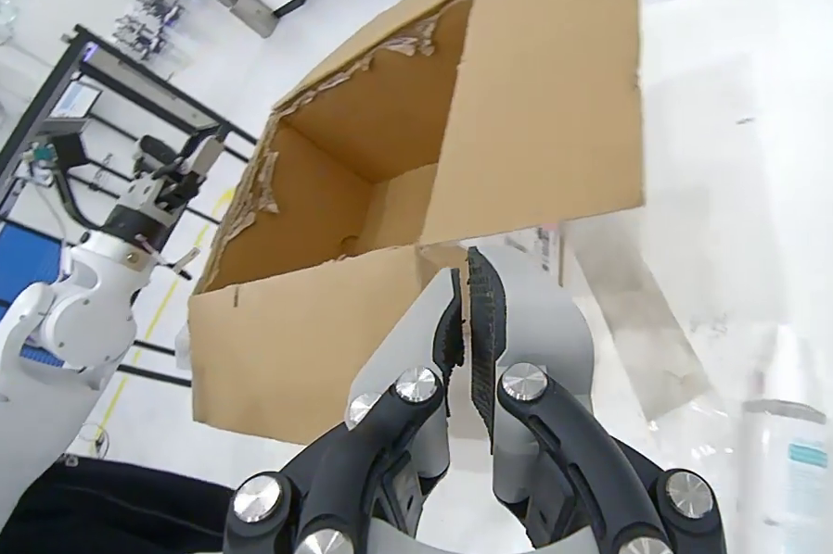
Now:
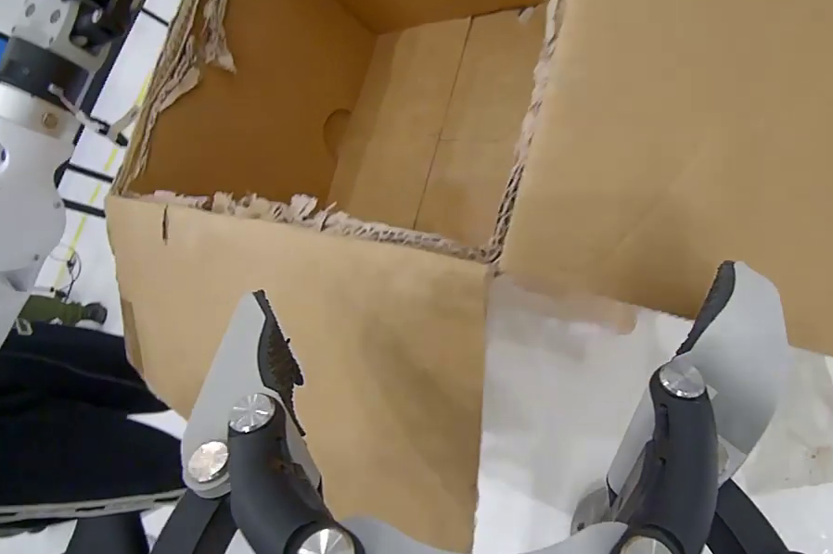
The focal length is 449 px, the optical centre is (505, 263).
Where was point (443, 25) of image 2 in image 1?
[419, 170]
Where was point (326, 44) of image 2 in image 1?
[338, 194]
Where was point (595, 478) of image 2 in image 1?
hidden
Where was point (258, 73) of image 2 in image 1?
[292, 216]
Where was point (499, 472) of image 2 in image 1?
[477, 467]
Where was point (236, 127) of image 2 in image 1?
[276, 253]
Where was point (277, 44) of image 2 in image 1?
[305, 196]
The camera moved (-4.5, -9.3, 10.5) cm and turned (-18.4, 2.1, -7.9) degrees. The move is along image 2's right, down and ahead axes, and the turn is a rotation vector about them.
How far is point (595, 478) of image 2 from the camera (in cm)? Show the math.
In image 1: hidden, so can't triangulate
Depth: about 24.9 cm
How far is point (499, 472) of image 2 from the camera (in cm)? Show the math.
In image 1: (477, 467)
Lens distortion: small
Without the rotation = (477, 467) rotated by (18.4, -2.1, 7.9) degrees = (447, 305)
Disparity in y = 305 - 472 = -167 px
Pixels from centre = 305 - 263 = 42 px
Depth = (focal length * move down - pixels from centre * move ahead) / disparity = (449 * (-9.3) - 42 * 10.5) / (-167) = (-4175.7 - 441) / (-167) = -4616.7 / (-167) = 27.6 cm
